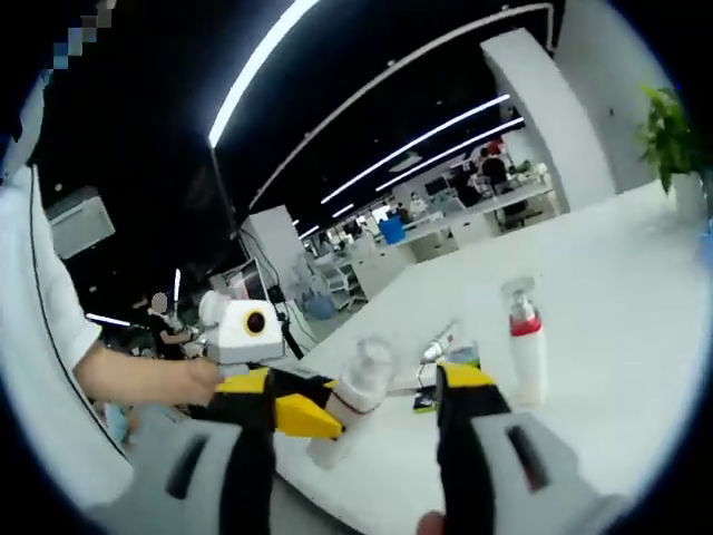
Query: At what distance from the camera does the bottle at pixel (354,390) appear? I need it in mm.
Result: About 122 mm.
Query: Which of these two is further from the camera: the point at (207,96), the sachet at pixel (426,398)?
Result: The point at (207,96).
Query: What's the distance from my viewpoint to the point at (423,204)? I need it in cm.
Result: About 543.8 cm.
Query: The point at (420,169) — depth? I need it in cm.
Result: About 568.8 cm.
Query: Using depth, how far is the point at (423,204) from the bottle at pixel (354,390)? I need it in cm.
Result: About 580.9 cm.
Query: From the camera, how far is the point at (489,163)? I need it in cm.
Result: About 329.6 cm.
